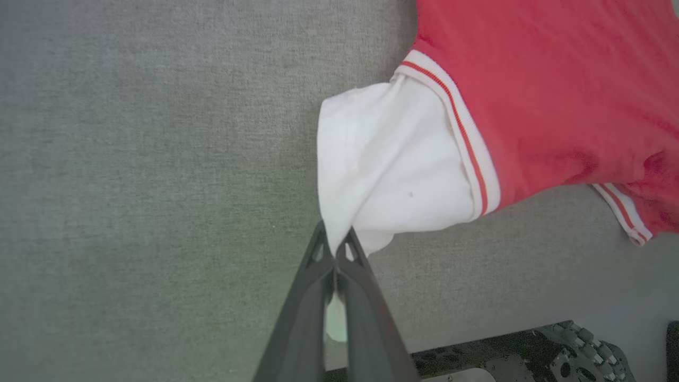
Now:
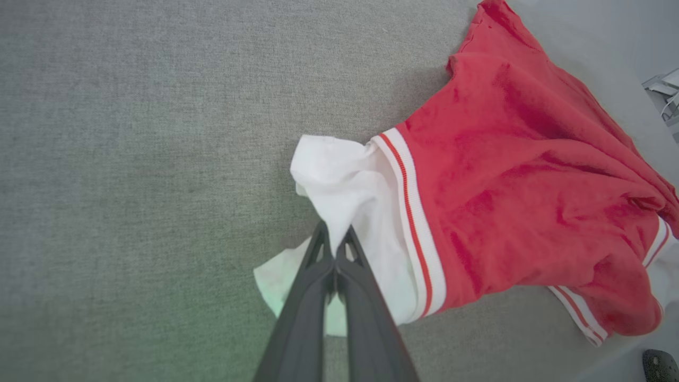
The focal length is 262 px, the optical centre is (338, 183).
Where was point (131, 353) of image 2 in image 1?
[234, 197]
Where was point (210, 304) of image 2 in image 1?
[296, 168]
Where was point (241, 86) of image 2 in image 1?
out of view
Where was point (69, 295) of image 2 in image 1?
[184, 148]
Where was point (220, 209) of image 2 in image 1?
[304, 90]
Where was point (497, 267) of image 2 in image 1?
[554, 171]
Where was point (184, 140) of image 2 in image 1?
[272, 25]
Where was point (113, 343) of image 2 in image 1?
[220, 188]
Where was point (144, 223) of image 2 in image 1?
[241, 95]
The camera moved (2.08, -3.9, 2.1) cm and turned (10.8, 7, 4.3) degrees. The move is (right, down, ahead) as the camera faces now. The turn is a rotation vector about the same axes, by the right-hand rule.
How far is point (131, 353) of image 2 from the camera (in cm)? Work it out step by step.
Match in image 1: (234, 197)
Lens distortion: too large to triangulate
Estimated depth ≈ 11.7 cm
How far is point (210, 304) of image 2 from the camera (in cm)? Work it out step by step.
Match in image 1: (296, 168)
Lens distortion: small
Corrected for the turn = (296, 168) rotated by (-10.8, -7, -4.3) degrees = (263, 222)
Parallax in y = 222 - 304 = -82 px
Pixels from centre = 222 - 183 = 39 px
Depth = (focal length * move down - pixels from centre * move ahead) / parallax = (262 * (-3.9) - 39 * 2.1) / (-82) = (-1021.8 - 81.9) / (-82) = -1103.7 / (-82) = 13.5 cm
